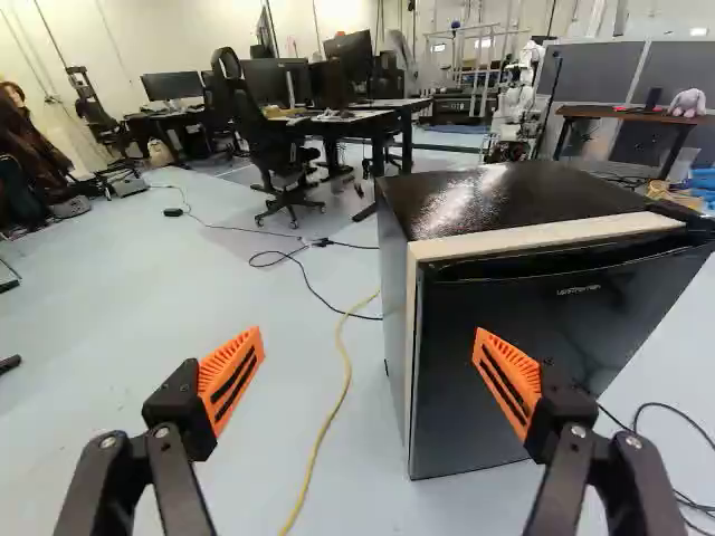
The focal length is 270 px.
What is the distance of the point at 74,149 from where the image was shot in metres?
3.897

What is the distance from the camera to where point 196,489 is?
0.282ft

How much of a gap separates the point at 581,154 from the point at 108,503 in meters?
3.871

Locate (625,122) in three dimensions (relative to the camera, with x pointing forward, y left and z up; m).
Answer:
(2.424, -2.405, 1.474)

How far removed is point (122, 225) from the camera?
2.646 m

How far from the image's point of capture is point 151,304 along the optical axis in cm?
158.3

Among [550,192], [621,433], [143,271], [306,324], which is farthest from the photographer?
[143,271]

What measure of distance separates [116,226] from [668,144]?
5287 mm

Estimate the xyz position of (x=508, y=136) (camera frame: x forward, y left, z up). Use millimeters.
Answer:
(2632, -1392, 1415)

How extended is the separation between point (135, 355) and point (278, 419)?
0.860 m

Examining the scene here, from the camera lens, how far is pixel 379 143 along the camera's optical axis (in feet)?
7.210

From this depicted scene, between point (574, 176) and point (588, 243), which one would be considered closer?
point (588, 243)

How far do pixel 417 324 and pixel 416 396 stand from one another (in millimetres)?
195

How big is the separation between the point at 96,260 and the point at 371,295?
7.473ft

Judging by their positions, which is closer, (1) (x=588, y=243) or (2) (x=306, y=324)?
(1) (x=588, y=243)

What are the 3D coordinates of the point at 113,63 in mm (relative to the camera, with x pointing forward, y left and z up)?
(3760, 3780, 3205)

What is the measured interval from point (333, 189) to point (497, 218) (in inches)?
110.34

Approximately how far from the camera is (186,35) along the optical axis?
410.1 cm

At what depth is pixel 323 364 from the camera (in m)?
1.154

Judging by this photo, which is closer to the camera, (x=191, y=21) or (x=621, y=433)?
(x=621, y=433)

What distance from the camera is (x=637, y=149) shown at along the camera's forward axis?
2460 millimetres

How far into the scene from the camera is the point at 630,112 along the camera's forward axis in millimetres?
2215

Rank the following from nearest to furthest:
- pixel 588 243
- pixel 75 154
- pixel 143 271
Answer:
pixel 588 243 → pixel 143 271 → pixel 75 154
